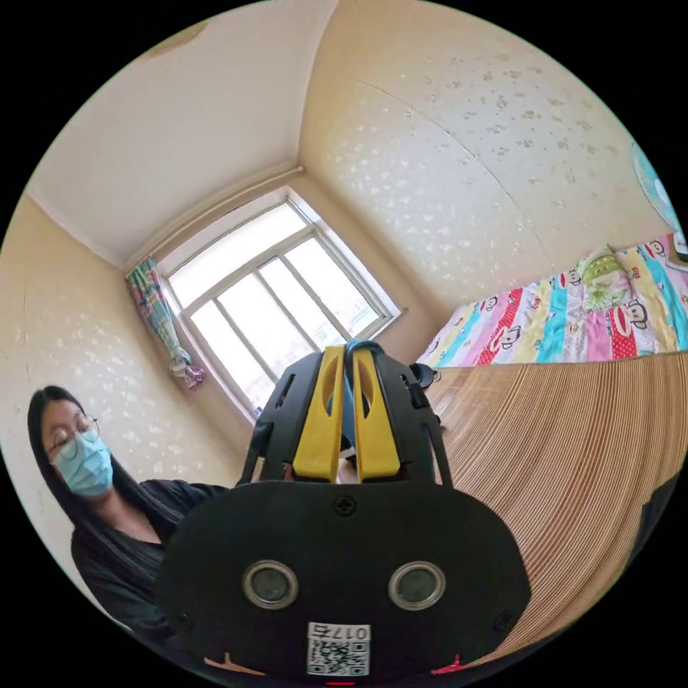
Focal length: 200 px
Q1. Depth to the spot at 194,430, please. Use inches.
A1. 50.1 inches

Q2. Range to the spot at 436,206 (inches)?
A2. 47.5 inches

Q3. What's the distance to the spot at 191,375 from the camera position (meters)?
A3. 1.399 meters

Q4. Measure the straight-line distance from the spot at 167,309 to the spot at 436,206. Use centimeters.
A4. 238.9 centimeters

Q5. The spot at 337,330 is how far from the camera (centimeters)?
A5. 205.5 centimeters

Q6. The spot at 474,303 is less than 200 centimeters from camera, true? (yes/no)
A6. yes

